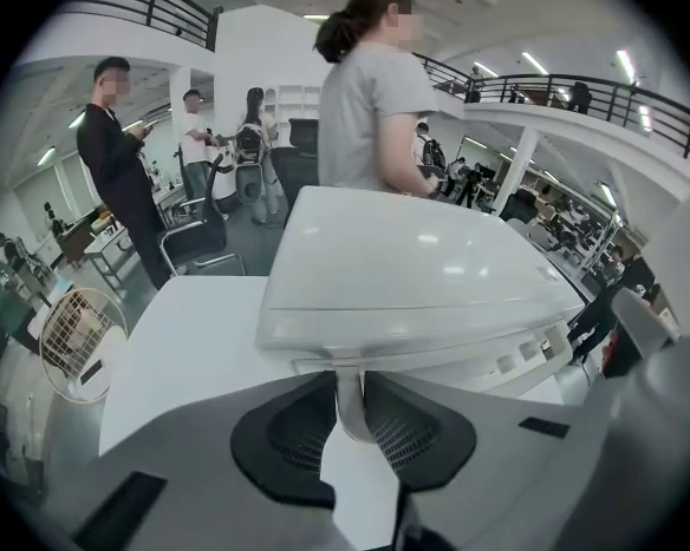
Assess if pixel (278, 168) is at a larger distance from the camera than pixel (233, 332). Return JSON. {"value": true}
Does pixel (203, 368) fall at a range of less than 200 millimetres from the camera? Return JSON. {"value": false}
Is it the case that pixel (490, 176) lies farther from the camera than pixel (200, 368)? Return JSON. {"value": true}
